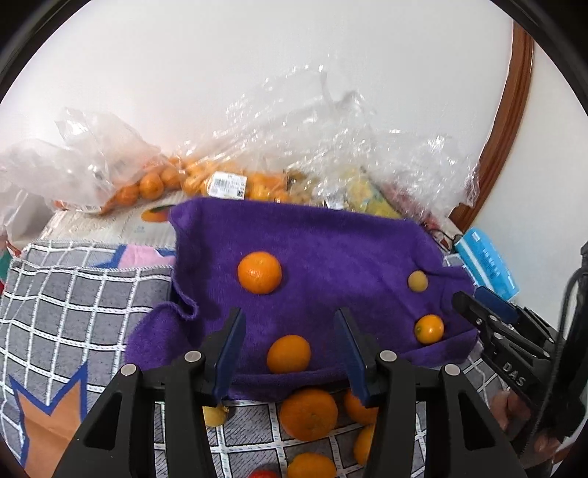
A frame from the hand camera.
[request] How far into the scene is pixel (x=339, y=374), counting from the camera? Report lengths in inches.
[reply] Around 6 inches.
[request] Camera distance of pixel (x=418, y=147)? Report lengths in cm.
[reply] Around 26 centimeters.
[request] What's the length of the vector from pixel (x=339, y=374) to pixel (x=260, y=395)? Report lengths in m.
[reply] Around 0.06 meters.
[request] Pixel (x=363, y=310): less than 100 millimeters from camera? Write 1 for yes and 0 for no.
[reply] 0
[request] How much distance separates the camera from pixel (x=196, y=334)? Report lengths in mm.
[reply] Around 166 millimeters.
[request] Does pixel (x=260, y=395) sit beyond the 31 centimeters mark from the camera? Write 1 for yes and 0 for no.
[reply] 0
